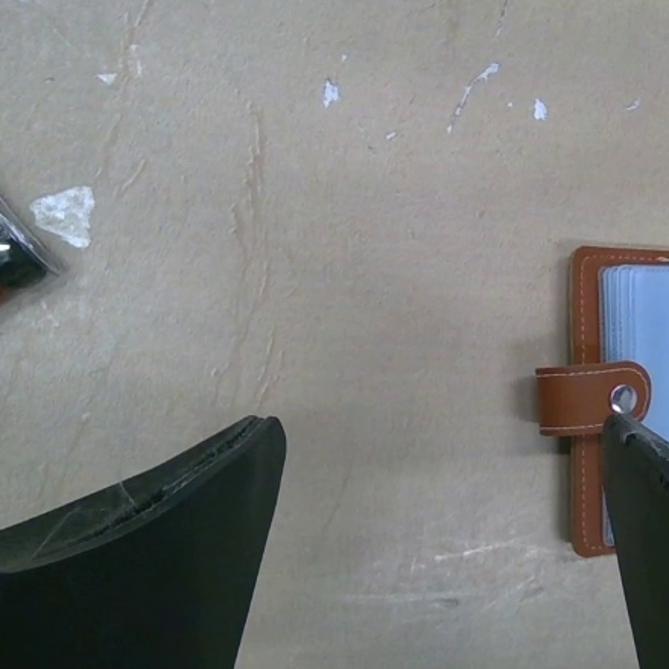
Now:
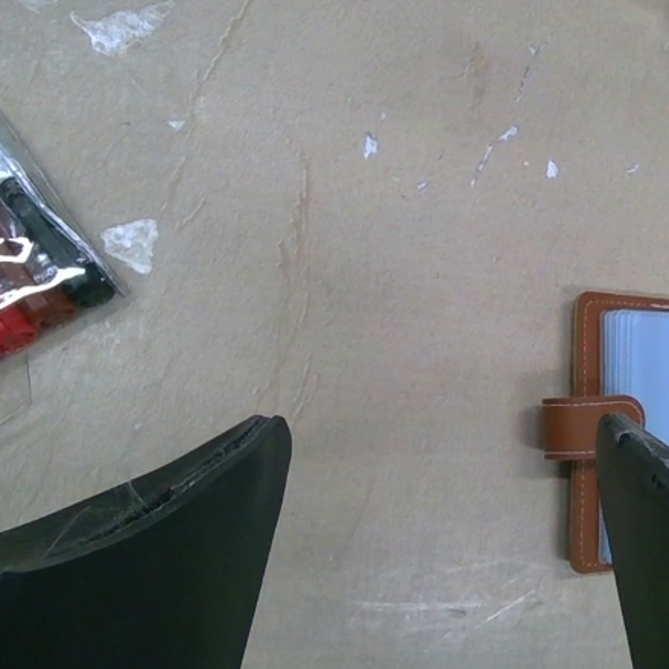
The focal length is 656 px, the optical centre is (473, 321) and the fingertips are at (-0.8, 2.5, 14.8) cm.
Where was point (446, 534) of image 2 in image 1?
[434, 519]
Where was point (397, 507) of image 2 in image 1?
[378, 492]
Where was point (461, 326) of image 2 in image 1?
[442, 290]
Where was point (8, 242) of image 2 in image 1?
out of view
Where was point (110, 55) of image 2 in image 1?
[25, 1]
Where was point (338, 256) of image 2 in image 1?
[299, 218]
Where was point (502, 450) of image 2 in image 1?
[493, 426]
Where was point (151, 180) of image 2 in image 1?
[82, 142]
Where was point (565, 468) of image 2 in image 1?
[564, 443]
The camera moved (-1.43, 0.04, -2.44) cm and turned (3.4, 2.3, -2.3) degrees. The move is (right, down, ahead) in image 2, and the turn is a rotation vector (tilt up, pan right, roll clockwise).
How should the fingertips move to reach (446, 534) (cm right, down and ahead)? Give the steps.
In image 1: (434, 519)
Lens distortion: small
With the camera's turn undone = (434, 519) rotated by (-3.4, -2.3, 2.3) degrees = (398, 561)
Parallax in x = 398 − 446 = -48 px
Pixels from centre = 398 − 473 = -75 px
Depth = (focal length × move right − pixels from centre × move ahead) / parallax = (656 × (-1.43) − (-75) × (-2.44)) / (-48) = (-938.08 − 183) / (-48) = -1121.08 / (-48) = 23.4 cm
Right of the camera = (x − centre x) × depth / focal length = (446 − 473) × 23.4 / 656 = -1.0 cm
Down from the camera = (y − centre y) × depth / focal length = (534 − 321) × 23.4 / 656 = 7.6 cm
Offset = (right, down, depth) − fingertips = (-1.0, 7.6, 23.4) − (-0.8, 2.5, 14.8) = (-0.2, 5.1, 8.6) cm
Between the fingers? no
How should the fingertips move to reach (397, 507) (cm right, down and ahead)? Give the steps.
In image 1: (378, 492)
Lens distortion: small
With the camera's turn undone = (378, 492) rotated by (-3.4, -2.3, 2.3) degrees = (341, 531)
Parallax in x = 341 − 397 = -56 px
Pixels from centre = 341 − 473 = -132 px
Depth = (focal length × move right − pixels from centre × move ahead) / parallax = (656 × (-1.43) − (-132) × (-2.44)) / (-56) = (-938.08 − 322.08) / (-56) = -1260.16 / (-56) = 22.5 cm
Right of the camera = (x − centre x) × depth / focal length = (397 − 473) × 22.5 / 656 = -2.6 cm
Down from the camera = (y − centre y) × depth / focal length = (507 − 321) × 22.5 / 656 = 6.4 cm
Offset = (right, down, depth) − fingertips = (-2.6, 6.4, 22.5) − (-0.8, 2.5, 14.8) = (-1.8, 3.9, 7.7) cm
Between the fingers? no
